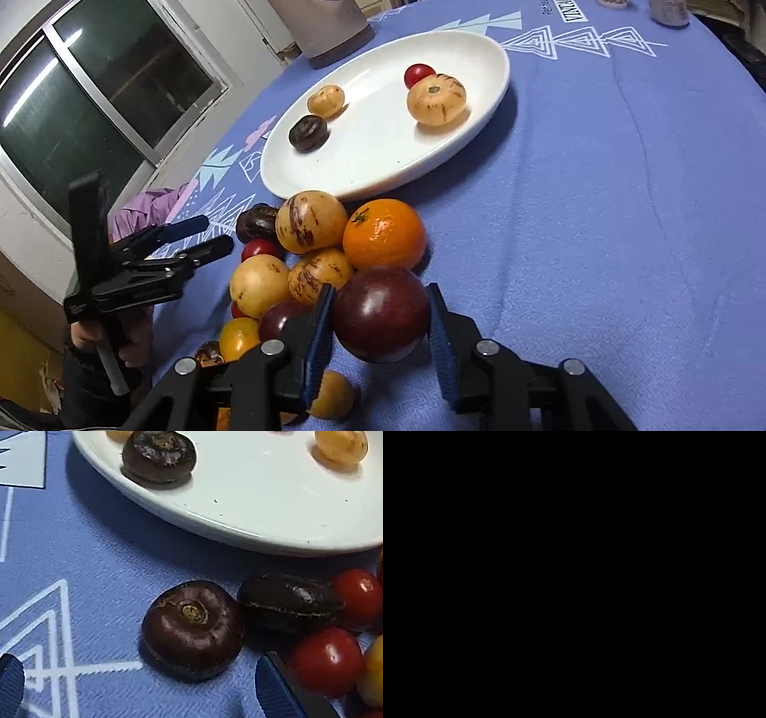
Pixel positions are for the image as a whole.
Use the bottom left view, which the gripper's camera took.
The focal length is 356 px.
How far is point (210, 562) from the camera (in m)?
0.18
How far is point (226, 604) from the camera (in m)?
0.14
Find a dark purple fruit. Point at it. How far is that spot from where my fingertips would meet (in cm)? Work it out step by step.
Where the fingertips would meet: at (139, 656), depth ~ 13.1 cm
Dark purple fruit: at (193, 629), depth ~ 13.6 cm
Ahead = object depth - fingertip depth = 13.6 - 13.1 = 0.5 cm
Right of the fingertips ~ 2.1 cm
Down from the fingertips ~ -0.9 cm
Straight-line distance = sqrt(ahead**2 + right**2 + down**2) = sqrt(0.5**2 + 2.1**2 + (-0.9)**2) = 2.3 cm
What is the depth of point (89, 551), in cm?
18.6
